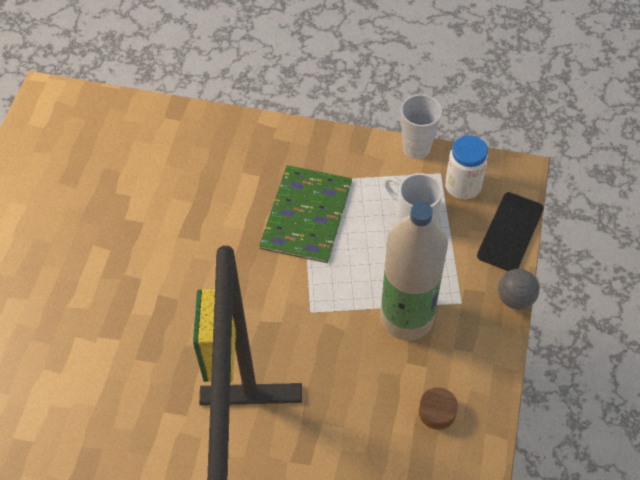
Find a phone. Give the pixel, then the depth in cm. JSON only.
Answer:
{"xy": [510, 232], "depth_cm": 166.3}

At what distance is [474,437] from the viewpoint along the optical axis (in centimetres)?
147.6

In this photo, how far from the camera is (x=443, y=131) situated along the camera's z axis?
2.946m

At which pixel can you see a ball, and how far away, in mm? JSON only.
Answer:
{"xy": [518, 289], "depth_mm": 1542}

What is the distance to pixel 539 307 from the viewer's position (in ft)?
8.594

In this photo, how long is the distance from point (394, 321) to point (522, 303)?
211 millimetres

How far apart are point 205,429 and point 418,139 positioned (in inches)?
24.51

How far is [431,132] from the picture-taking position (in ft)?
5.545

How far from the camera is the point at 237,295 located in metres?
1.226

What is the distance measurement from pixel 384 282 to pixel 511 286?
0.724ft

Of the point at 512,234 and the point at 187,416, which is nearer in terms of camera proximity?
the point at 187,416

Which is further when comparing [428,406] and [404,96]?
[404,96]

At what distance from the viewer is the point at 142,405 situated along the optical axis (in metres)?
1.510

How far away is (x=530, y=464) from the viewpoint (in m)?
2.387

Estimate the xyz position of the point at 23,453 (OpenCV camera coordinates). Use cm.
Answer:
(-45.2, 32.5, 147.1)

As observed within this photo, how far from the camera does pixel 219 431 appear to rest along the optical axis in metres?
1.022

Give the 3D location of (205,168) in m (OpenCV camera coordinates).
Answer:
(-0.208, -0.130, 1.754)

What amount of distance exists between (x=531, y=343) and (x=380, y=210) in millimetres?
1029

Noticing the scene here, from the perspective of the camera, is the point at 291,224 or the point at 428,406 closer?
the point at 428,406
